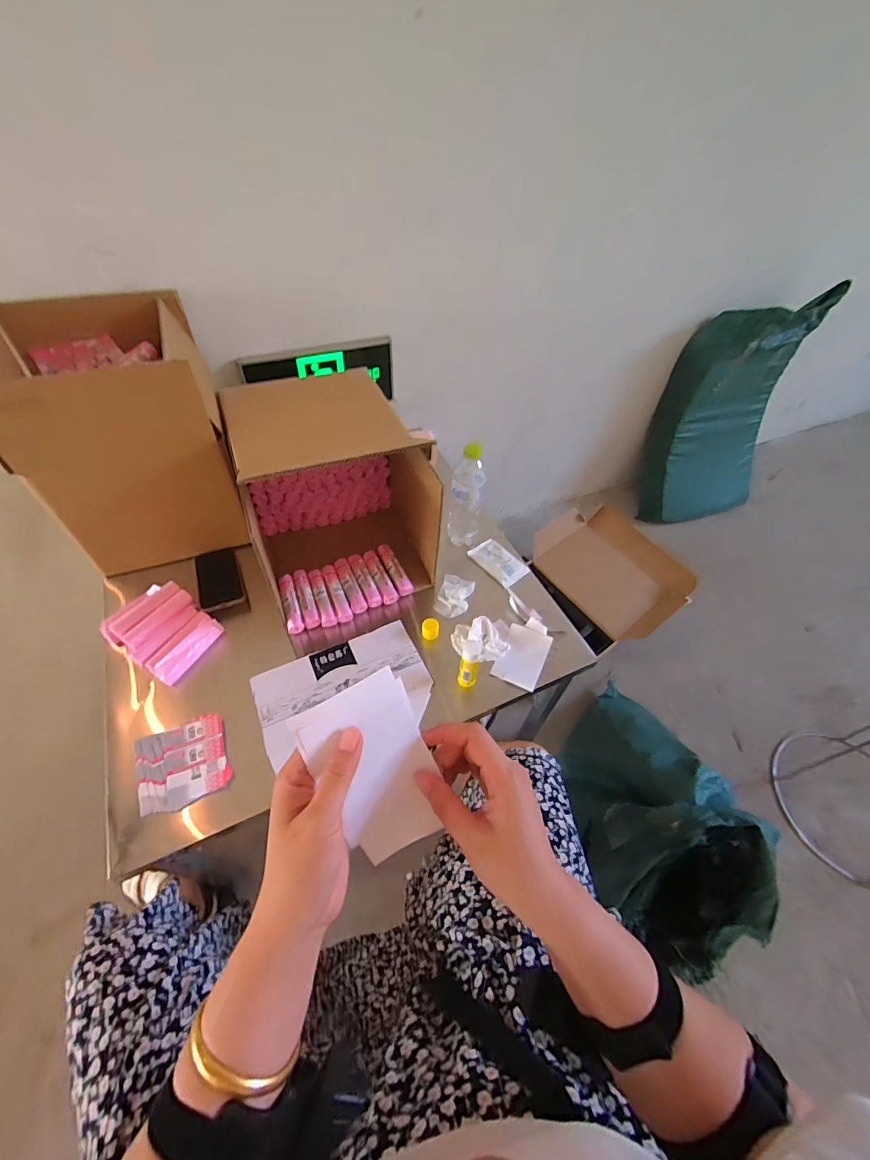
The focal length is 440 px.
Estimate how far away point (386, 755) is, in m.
0.326
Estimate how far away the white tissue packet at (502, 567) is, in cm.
93.4
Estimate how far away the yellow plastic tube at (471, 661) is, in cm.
72.3
